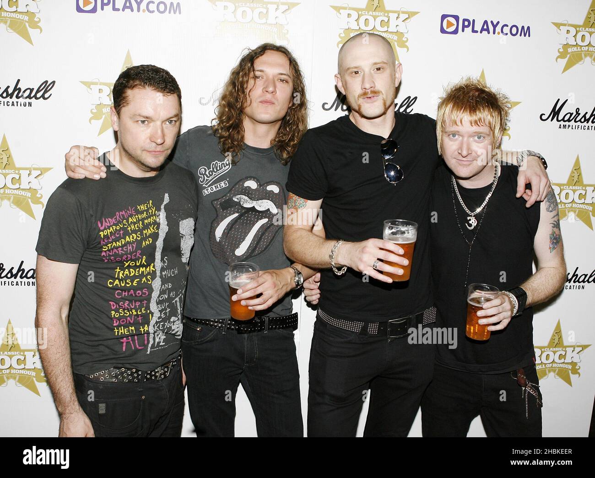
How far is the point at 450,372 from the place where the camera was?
95.3 inches

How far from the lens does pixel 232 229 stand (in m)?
2.56

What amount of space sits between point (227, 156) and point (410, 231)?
1077 millimetres

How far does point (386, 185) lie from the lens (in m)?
2.37

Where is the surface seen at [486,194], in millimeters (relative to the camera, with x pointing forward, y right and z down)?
(2334, 914, -215)

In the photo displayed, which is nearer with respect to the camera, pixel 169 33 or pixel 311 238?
pixel 311 238

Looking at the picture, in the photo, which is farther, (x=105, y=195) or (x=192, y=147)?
(x=192, y=147)

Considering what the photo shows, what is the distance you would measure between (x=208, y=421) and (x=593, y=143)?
312 centimetres

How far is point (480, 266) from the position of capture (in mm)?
2316

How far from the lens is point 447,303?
2410 millimetres

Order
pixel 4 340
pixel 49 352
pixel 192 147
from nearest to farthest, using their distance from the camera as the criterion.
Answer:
1. pixel 49 352
2. pixel 192 147
3. pixel 4 340

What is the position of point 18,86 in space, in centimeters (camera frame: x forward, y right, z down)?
(292, -168, -92)

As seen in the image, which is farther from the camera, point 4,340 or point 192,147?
point 4,340

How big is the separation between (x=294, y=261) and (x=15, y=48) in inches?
83.1

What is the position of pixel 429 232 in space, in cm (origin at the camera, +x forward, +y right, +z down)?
(247, 67, -3)

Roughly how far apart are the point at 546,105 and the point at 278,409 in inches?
105

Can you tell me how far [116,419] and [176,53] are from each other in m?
2.12

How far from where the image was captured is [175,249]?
230 cm

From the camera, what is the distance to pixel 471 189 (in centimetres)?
236

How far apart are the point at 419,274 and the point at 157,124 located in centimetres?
144

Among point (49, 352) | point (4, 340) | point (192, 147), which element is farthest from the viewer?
point (4, 340)

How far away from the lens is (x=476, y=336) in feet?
7.22

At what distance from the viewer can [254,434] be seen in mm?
3363
